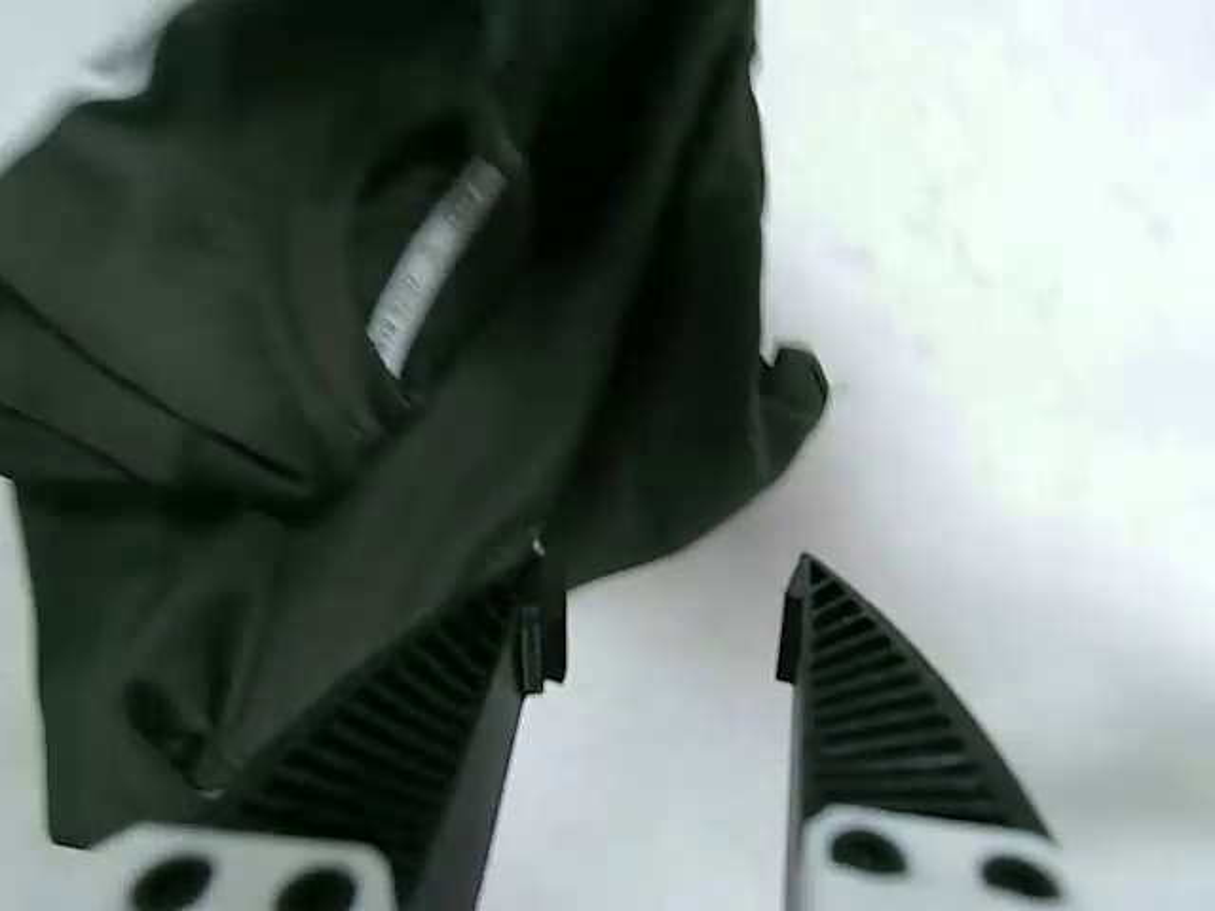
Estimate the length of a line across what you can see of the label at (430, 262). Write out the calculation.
Real span ≈ 1.5 cm
Edges: (404, 248), (451, 274)
Span in the image = √((451 - 404)² + (274 - 248)²) = 54 px
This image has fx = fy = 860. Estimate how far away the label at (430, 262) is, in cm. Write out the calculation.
Depth = focal length · real span / span in the image = 860 · 1.5 / 54 = 23.9 cm
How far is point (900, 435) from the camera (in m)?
0.25
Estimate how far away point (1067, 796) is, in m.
0.27
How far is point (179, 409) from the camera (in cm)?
23.6
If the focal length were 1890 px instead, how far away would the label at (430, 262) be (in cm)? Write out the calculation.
Depth = focal length · real span / span in the image = 1890 · 1.5 / 54 = 52.5 cm
